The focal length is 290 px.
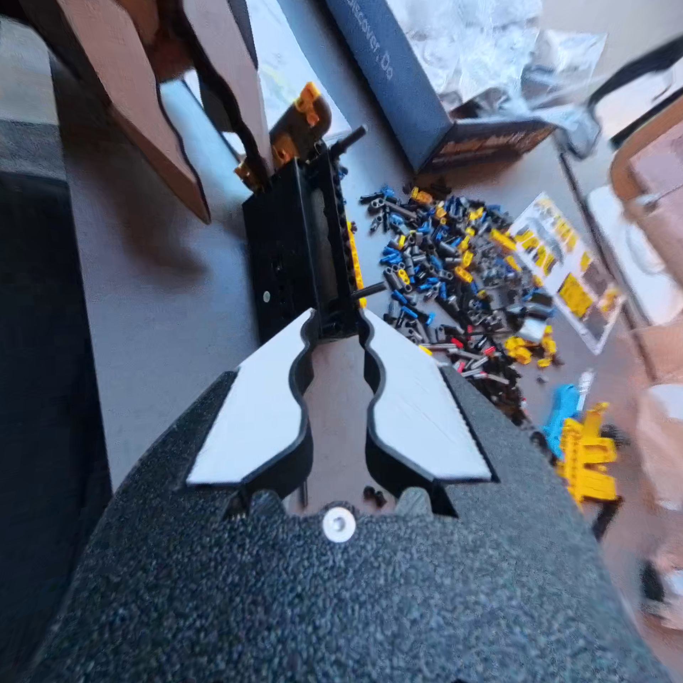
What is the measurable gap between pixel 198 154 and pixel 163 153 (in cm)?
8.9

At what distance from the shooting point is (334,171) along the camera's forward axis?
16.3 cm

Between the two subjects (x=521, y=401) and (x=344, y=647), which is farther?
(x=521, y=401)

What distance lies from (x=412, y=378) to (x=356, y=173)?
0.834 ft

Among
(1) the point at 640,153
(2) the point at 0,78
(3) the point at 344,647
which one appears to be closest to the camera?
(3) the point at 344,647

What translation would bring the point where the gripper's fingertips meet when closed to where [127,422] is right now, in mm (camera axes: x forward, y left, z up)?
(14, 124, -61)

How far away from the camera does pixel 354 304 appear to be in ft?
0.51

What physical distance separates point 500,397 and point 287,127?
276mm

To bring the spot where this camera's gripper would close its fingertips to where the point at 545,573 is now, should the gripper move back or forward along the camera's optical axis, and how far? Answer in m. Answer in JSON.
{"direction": "back", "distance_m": 0.104}

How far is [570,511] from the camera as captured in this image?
0.189 feet

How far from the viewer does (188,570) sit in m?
0.05

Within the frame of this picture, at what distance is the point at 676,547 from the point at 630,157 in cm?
42.4

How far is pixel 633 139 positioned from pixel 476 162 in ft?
0.54

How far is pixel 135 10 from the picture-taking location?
0.15 meters

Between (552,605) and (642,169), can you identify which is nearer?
(552,605)

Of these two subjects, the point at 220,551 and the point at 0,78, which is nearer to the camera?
the point at 220,551

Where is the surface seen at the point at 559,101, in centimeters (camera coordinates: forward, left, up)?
(29.5, -22.5, 24.7)

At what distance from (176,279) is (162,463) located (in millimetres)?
164

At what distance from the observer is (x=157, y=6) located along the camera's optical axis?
0.506ft

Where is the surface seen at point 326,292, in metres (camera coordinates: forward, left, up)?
(0.164, 0.008, 0.028)

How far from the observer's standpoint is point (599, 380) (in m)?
0.34

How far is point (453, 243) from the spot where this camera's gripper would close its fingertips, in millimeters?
203

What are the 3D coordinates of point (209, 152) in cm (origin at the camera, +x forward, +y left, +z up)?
(22.6, 10.4, 14.9)

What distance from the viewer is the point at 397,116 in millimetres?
286

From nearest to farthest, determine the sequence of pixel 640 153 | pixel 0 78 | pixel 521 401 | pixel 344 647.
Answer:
pixel 344 647 → pixel 521 401 → pixel 640 153 → pixel 0 78

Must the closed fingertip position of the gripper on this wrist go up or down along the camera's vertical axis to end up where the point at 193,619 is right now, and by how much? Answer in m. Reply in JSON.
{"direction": "down", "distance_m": 0.054}

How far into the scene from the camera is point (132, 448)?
16.5cm
